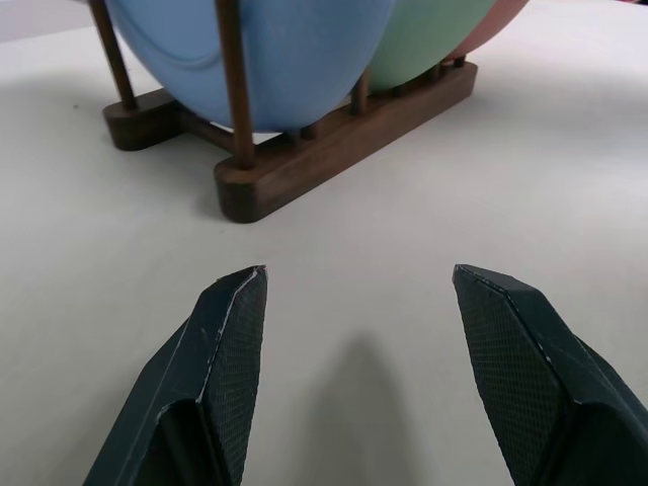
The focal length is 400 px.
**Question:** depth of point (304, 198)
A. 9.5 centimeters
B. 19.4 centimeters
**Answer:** B. 19.4 centimeters

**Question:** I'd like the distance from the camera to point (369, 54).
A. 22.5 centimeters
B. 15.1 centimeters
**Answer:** B. 15.1 centimeters

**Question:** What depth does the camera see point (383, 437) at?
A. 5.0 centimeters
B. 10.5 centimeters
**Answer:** B. 10.5 centimeters

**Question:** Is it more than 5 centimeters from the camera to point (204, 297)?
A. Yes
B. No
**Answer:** A. Yes

